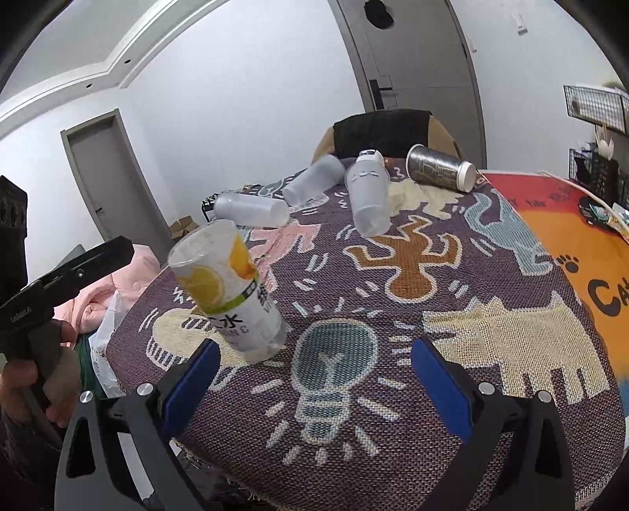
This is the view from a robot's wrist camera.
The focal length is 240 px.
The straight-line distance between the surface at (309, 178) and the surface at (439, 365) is 20.9 inches.
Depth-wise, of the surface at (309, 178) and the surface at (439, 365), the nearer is the surface at (439, 365).
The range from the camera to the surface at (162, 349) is 10.8 inches.
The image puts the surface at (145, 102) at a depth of 65.4 inches.
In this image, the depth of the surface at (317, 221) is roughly 17.6 inches.
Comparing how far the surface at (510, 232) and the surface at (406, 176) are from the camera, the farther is the surface at (406, 176).
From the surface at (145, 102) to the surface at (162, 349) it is 113.4 inches.
